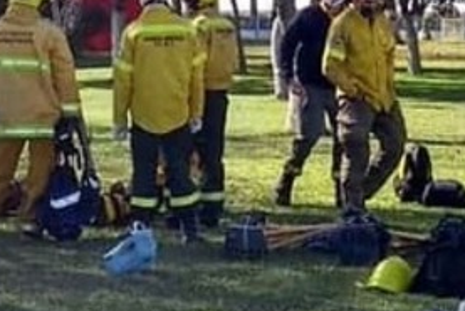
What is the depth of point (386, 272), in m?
10.273
